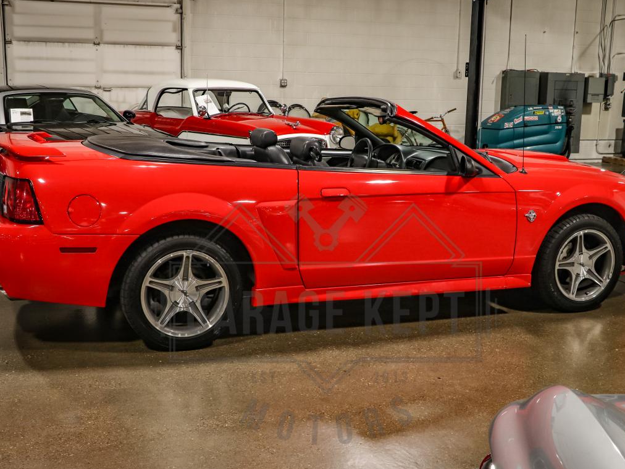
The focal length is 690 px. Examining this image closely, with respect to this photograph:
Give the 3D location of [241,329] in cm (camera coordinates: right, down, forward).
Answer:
(-42, 56, 403)

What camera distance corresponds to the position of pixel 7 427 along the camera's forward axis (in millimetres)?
2864

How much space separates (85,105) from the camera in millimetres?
7915

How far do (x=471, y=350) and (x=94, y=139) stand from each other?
2395 millimetres

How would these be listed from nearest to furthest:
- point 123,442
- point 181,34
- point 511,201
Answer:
point 123,442, point 511,201, point 181,34

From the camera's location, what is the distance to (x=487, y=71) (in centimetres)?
1427

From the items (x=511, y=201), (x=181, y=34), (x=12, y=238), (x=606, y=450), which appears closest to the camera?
(x=606, y=450)

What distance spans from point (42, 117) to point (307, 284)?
5183 millimetres

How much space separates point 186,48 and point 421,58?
15.3ft

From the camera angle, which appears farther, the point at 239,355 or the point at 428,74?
the point at 428,74

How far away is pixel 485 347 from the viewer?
12.4ft

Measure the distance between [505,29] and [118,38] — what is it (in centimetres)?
769

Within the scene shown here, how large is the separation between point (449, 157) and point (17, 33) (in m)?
10.1

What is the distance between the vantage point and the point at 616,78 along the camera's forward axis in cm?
1449

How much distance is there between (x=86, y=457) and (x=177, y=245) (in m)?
1.20

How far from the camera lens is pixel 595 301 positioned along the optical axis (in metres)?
4.31

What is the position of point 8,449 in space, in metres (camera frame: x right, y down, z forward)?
(-1.17, 0.83, 2.68)

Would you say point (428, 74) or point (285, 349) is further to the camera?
point (428, 74)

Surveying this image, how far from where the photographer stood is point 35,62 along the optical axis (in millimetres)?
11859

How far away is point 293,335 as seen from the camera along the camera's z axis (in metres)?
3.97

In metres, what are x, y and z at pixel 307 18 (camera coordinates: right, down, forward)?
(-0.09, -4.07, 13.03)

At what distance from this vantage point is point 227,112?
897cm
